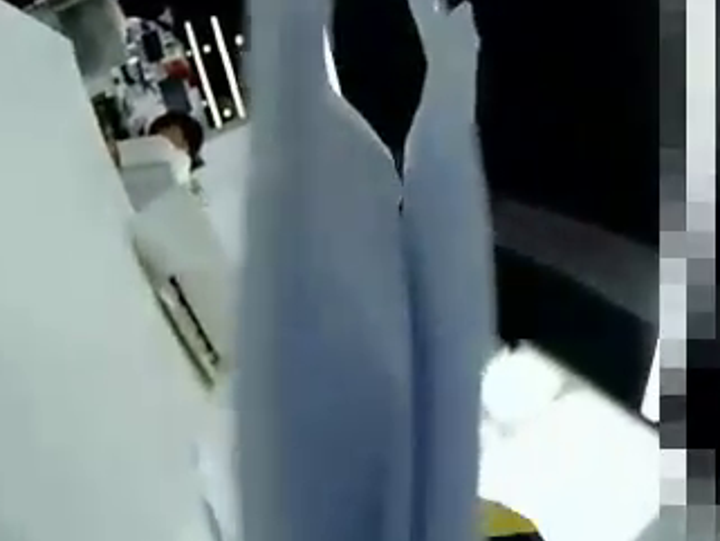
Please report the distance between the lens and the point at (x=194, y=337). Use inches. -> 34.4 in.
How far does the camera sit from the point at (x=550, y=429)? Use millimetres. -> 2851 mm.
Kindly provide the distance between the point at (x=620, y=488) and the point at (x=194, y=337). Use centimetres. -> 261.7 cm.
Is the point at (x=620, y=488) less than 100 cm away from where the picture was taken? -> No.
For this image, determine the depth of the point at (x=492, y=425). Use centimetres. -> 304.0 cm.
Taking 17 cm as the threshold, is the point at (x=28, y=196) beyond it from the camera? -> Yes.
